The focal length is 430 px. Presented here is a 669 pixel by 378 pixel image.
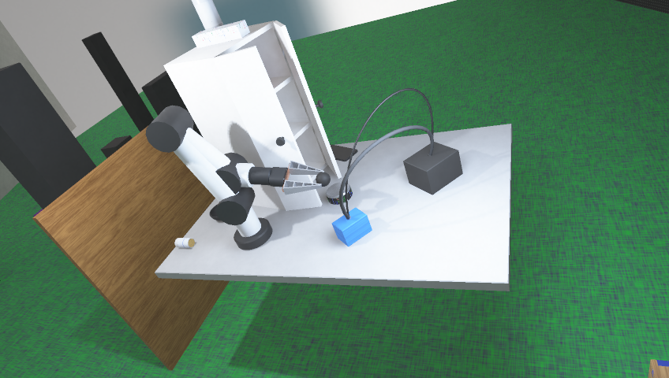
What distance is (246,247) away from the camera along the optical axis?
134.4cm

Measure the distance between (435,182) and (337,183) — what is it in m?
0.333

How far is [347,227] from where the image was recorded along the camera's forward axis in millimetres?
1188

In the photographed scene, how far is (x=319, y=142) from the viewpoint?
1.557m

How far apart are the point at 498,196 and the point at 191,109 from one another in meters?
0.979

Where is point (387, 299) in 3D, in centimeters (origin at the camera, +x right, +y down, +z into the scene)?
(22.6, 47.1, 183.5)

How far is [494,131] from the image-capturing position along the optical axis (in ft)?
4.783

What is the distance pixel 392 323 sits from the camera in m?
1.730

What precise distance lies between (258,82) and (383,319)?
1084 millimetres

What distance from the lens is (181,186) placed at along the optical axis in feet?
6.601

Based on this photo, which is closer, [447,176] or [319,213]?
[447,176]

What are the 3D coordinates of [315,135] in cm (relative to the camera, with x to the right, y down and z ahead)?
(-7.0, -19.3, 156.2)

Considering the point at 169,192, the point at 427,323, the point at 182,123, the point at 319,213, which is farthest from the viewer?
the point at 169,192

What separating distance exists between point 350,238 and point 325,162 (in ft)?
1.595

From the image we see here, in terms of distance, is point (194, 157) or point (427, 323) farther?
point (427, 323)

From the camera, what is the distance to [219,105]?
130.3 centimetres

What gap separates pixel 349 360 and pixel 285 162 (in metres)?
0.830

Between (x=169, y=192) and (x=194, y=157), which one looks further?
(x=169, y=192)

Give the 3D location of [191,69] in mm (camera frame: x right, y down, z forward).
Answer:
(-420, -351, 1266)

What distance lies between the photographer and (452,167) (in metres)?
1.287

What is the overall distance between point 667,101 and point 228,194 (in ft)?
7.891

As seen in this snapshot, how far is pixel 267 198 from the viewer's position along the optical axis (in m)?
1.492

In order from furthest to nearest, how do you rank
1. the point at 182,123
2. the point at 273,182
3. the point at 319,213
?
the point at 319,213
the point at 273,182
the point at 182,123
